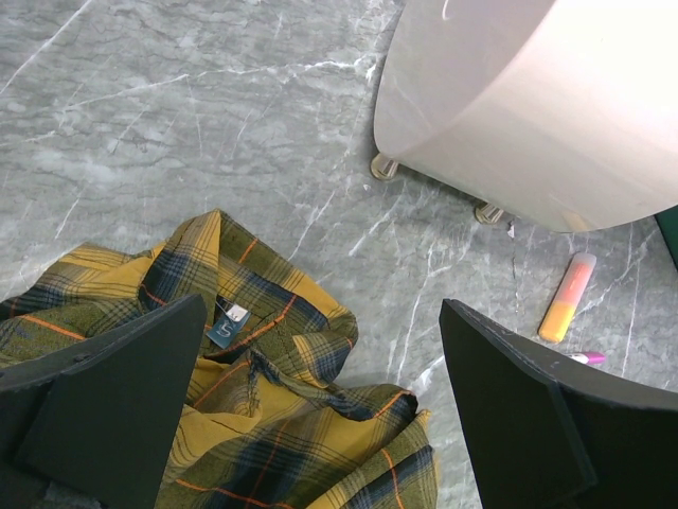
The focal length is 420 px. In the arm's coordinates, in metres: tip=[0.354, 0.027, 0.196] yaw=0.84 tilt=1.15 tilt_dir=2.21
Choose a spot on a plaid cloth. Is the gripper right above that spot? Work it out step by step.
Plaid cloth: pixel (271, 435)
Spot straight below the gripper: (256, 324)
Offset right in the picture ≈ 0.029 m
Offset up in the picture ≈ -0.072 m
Picture right, in the arm's axes = (cos(yaw), sin(yaw)) = (cos(0.84), sin(0.84)) = (0.667, 0.745)
Picture up, in the arm's axes = (-sin(yaw), cos(yaw)) = (-0.745, 0.667)
Move = offset right * picture right + offset up * picture up = 0.029 * (0.667, 0.745) + (-0.072) * (-0.745, 0.667) = (0.073, -0.026) m
Goal = tip + move = (0.354, 0.027) + (0.073, -0.026) = (0.427, 0.001) m
Length of the move = sqrt(0.073^2 + (-0.026)^2) = 0.077 m
Lined up (within 0.02 m)? 0.077 >= 0.02, so no
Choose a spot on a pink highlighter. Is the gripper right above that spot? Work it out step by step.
Pink highlighter: pixel (558, 317)
Spot straight below the gripper: (256, 324)
Offset right in the picture ≈ 0.331 m
Offset up in the picture ≈ 0.022 m
Picture right, in the arm's axes = (cos(yaw), sin(yaw)) = (cos(0.84), sin(0.84)) = (0.667, 0.745)
Picture up, in the arm's axes = (-sin(yaw), cos(yaw)) = (-0.745, 0.667)
Move = offset right * picture right + offset up * picture up = 0.331 * (0.667, 0.745) + 0.022 * (-0.745, 0.667) = (0.204, 0.261) m
Goal = tip + move = (0.354, 0.027) + (0.204, 0.261) = (0.558, 0.288) m
Length of the move = sqrt(0.204^2 + 0.261^2) = 0.331 m
Lined up (within 0.02 m)? 0.331 >= 0.02, so no
